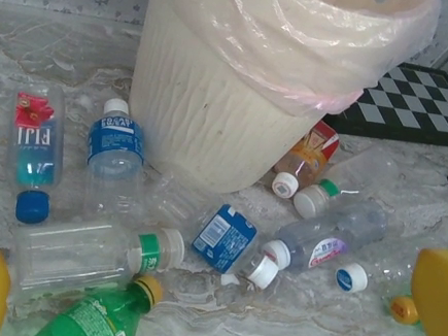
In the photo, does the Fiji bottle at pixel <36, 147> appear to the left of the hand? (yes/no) Yes.
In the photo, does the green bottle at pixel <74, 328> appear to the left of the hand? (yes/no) Yes.
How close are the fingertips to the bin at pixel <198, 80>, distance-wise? About 29.1 cm.
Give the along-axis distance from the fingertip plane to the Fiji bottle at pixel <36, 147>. About 29.0 cm.
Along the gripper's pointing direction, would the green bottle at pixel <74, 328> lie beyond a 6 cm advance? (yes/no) Yes.
